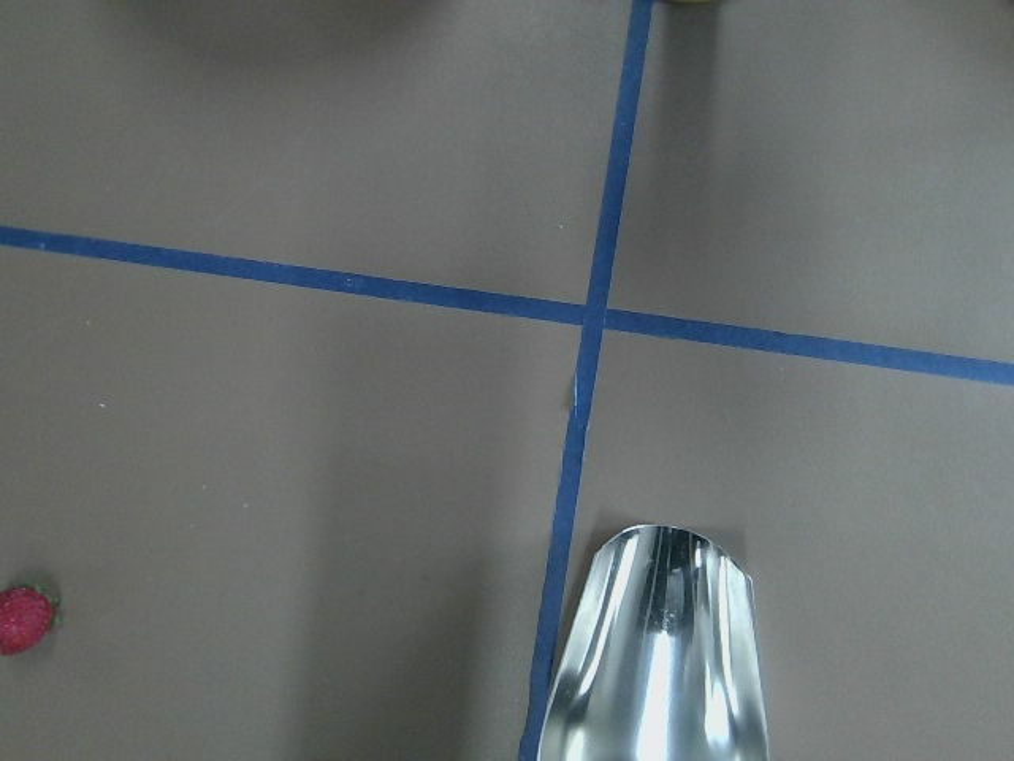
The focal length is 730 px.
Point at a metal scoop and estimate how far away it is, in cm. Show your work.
Location: (656, 682)
Edge pixels: (567, 642), (754, 642)
Size in the image = 754 - 567 = 187 px
Physical size ~ 8.4 cm
Distance from the camera = focal length * physical size / size in the image = 730 * 8.4 / 187 = 32.8 cm
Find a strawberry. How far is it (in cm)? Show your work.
Location: (26, 609)
Edge pixels: (27, 587), (27, 649)
Size in the image = 649 - 587 = 62 px
Physical size ~ 2.9 cm
Distance from the camera = focal length * physical size / size in the image = 730 * 2.9 / 62 = 34.1 cm
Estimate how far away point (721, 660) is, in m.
0.325
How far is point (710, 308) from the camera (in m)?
0.349
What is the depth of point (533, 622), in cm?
35.2
